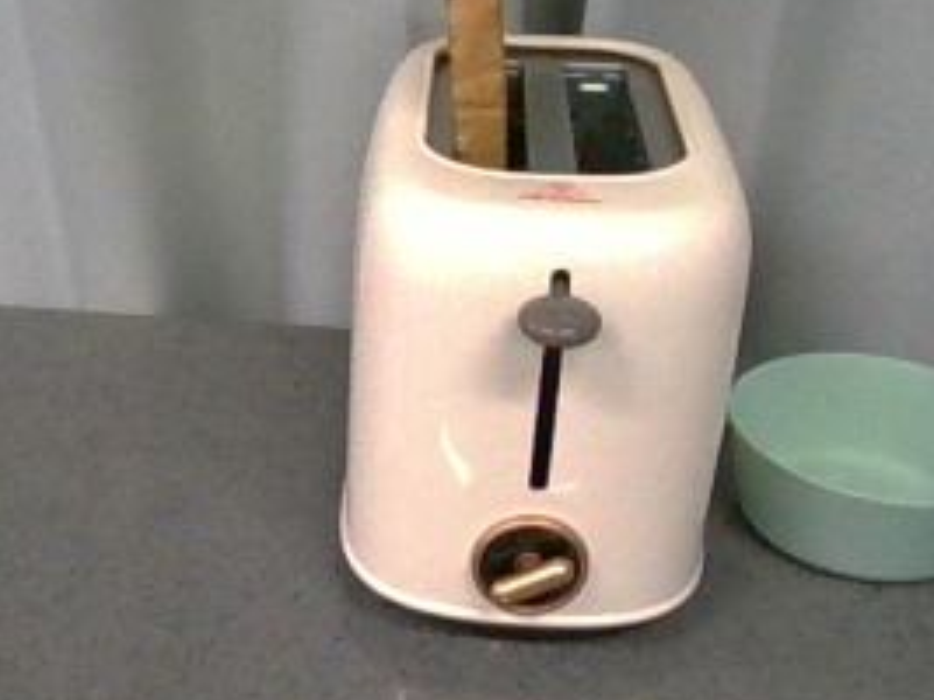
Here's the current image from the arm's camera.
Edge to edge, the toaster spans 12.3 cm.
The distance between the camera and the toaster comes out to 41.5 cm.
